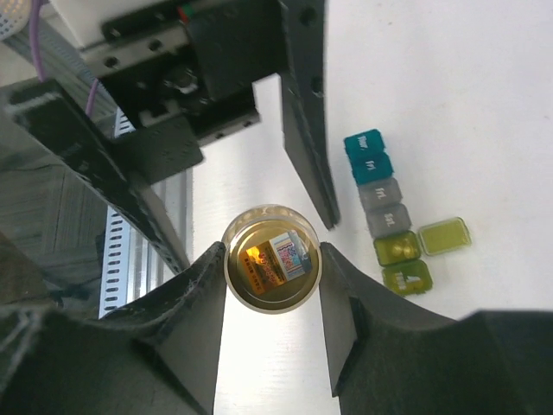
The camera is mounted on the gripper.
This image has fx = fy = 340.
How far apart are point (169, 55) and point (46, 115) in real space, point to point?
Answer:
Approx. 6.3 centimetres.
Could you estimate how far point (525, 250) is from the camera?
Answer:
Approx. 31.0 centimetres.
Estimate the distance from the camera to point (46, 115).
Answer:
Approx. 12.9 centimetres.
How far is point (402, 152) from where the picture was taken?
Answer:
Approx. 36.7 centimetres.
What is the Euclidean distance between point (525, 250) and point (331, 322)?
Answer:
Approx. 28.6 centimetres.
What is the distance between point (317, 335) and point (402, 152), measured point to point?
Answer:
Approx. 21.3 centimetres.
Distance of point (102, 27) from the lens?
Answer:
Approx. 13.3 centimetres.
What's the camera depth reading for point (169, 55)?
Answer:
Approx. 16.2 centimetres.
